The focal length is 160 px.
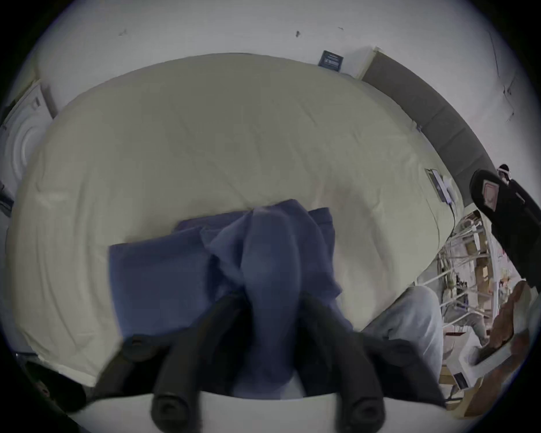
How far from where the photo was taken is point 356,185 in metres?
0.264

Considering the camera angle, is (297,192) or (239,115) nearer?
(297,192)

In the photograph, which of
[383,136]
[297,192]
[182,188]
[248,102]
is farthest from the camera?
[383,136]

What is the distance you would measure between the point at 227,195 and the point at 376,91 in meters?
1.163

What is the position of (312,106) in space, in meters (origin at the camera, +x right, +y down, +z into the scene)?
(0.108, -0.284, 0.350)

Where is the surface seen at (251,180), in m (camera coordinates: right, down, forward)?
(-0.025, -0.047, 0.213)

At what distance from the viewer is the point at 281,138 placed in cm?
26.3

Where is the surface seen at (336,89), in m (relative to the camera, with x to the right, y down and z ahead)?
(0.260, -0.500, 0.482)

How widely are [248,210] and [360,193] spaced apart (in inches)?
7.74

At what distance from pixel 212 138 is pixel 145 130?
0.140m

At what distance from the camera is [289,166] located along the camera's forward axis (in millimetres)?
240

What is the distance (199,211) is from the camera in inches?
7.08

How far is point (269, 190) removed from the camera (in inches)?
8.39

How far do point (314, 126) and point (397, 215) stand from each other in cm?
25.3

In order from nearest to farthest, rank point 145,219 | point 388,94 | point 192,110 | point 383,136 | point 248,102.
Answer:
point 145,219 < point 192,110 < point 248,102 < point 383,136 < point 388,94

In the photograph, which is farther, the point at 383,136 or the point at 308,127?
the point at 383,136

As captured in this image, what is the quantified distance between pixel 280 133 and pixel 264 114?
6.4 cm

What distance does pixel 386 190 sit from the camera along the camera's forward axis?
0.943 ft

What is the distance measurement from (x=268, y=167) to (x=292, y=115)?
173 millimetres

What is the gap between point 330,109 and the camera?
368 millimetres

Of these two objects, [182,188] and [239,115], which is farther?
[239,115]

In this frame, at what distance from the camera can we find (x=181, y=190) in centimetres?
18.4

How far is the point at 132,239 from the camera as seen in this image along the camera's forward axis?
0.476ft
